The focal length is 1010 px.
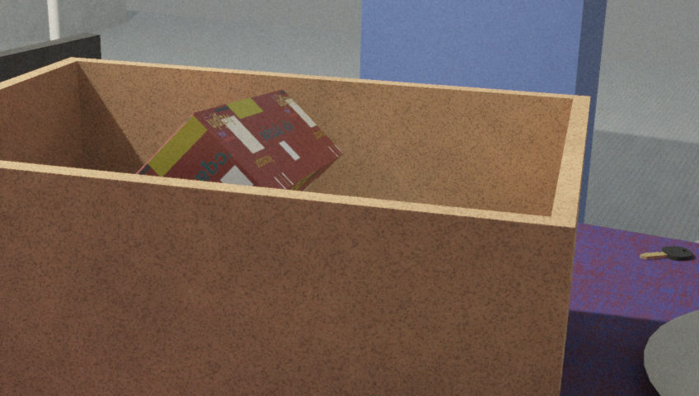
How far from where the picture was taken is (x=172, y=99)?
73.3 cm

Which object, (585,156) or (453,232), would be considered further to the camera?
(585,156)

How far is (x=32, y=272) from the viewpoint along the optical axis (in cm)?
50.7

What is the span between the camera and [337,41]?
17.584 ft

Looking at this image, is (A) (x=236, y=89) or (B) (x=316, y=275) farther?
(A) (x=236, y=89)

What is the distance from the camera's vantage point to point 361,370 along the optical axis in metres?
0.478

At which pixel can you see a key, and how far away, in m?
(669,254), 0.854 m

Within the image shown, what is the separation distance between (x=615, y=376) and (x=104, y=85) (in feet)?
1.362

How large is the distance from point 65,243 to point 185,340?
76 millimetres

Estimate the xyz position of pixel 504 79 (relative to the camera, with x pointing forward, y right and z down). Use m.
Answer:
(2.212, 0.341, -0.259)

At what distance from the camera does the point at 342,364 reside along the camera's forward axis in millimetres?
479

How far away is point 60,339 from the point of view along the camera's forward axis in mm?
515

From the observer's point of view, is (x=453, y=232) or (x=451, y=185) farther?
(x=451, y=185)

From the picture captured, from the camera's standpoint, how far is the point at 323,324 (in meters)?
0.475

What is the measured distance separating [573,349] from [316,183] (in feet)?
0.700

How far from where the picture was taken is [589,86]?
7.487 feet

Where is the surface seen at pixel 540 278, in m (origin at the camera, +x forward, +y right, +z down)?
(0.441, 0.083, 0.035)

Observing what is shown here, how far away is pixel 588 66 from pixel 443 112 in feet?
5.350
